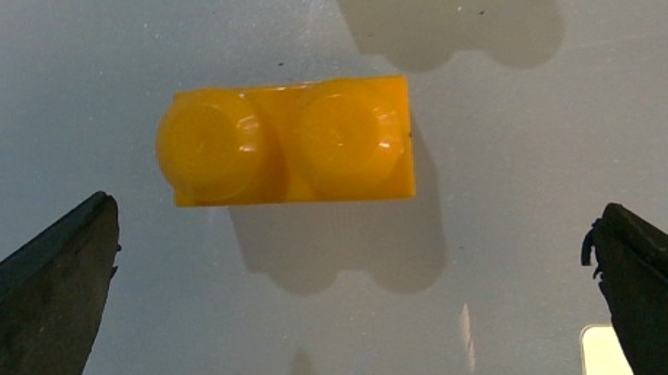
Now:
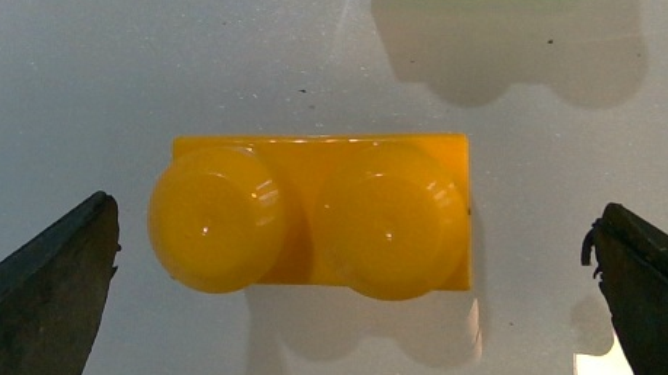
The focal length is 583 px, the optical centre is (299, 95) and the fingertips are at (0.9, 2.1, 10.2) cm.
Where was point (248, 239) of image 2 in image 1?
[234, 153]
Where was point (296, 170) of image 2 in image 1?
[273, 111]
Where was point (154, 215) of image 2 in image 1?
[161, 140]
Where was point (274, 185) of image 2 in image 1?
[255, 120]
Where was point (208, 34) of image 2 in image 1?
[203, 21]
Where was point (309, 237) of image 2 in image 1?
[284, 164]
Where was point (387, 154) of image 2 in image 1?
[342, 85]
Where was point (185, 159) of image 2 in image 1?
[184, 99]
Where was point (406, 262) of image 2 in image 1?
[355, 159]
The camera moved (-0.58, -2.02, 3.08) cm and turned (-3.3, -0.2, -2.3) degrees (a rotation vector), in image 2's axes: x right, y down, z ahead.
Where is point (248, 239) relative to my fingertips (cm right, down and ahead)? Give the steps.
Same point in image 1: (234, 153)
Lens distortion: small
Without the rotation = (234, 153) rotated by (3.3, 0.2, 2.3) degrees = (235, 117)
Shift in y = 117 - 239 = -122 px
Pixels from centre = 117 - 95 = 22 px
Depth = (focal length · move down - pixels from centre · move ahead) / shift = (583 · (-2.02) - 22 · 3.08) / (-122) = (-1177.66 - 67.76) / (-122) = -1245.42 / (-122) = 10.2 cm
Right of the camera = (x - centre x) · depth / focal length = (248 - 299) · 10.2 / 583 = -0.9 cm
Down from the camera = (y - centre y) · depth / focal length = (239 - 95) · 10.2 / 583 = 2.5 cm
Offset = (right, down, depth) - fingertips = (-0.9, 2.5, 10.2) - (0.9, 2.1, 10.2) = (-1.8, 0.4, 0.0) cm
Between the fingers? yes
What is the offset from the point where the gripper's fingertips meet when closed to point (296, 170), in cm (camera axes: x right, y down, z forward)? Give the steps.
Same point in image 1: (273, 111)
Lens distortion: small
Without the rotation = (273, 111) rotated by (3.3, 0.2, 2.3) degrees = (275, 76)
Shift in y = 76 - 170 = -94 px
Pixels from centre = 76 - 95 = -19 px
Depth = (focal length · move down - pixels from centre · move ahead) / shift = (583 · (-2.02) - (-19) · 3.08) / (-94) = (-1177.66 - (-58.52)) / (-94) = -1119.14 / (-94) = 11.9 cm
Right of the camera = (x - centre x) · depth / focal length = (296 - 299) · 11.9 / 583 = -0.1 cm
Down from the camera = (y - centre y) · depth / focal length = (170 - 95) · 11.9 / 583 = 1.5 cm
Offset = (right, down, depth) - fingertips = (-0.1, 1.5, 11.9) - (0.9, 2.1, 10.2) = (-1.0, -0.6, 1.7) cm
Between the fingers? no
